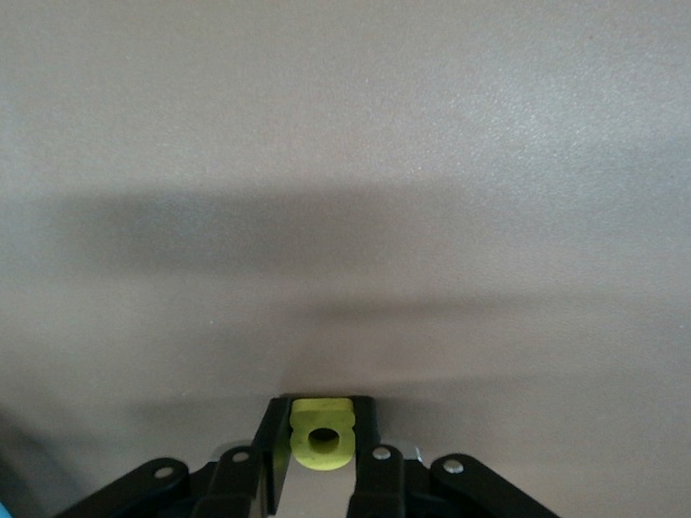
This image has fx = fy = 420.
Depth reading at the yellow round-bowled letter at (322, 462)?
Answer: 5.9 inches
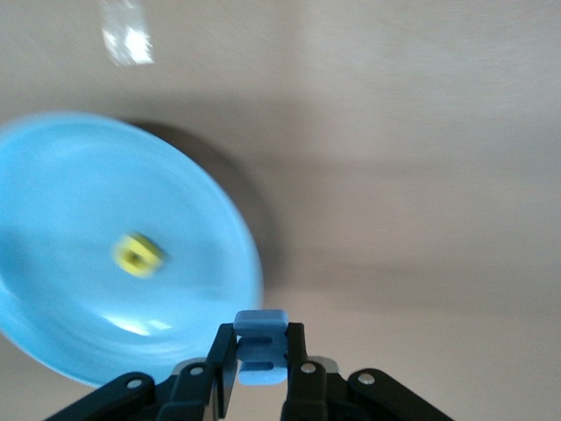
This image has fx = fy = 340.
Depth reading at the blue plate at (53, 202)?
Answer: 8.8 inches
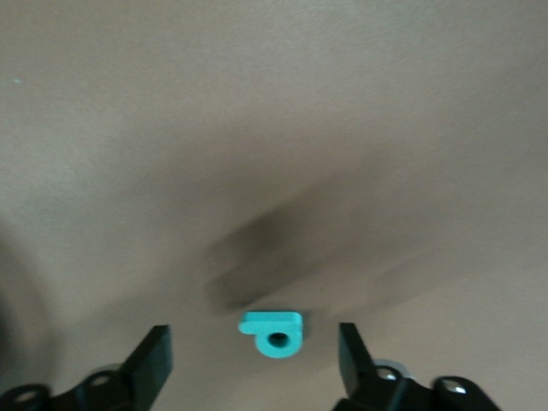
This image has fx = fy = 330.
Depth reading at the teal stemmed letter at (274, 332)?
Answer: 6.8 inches
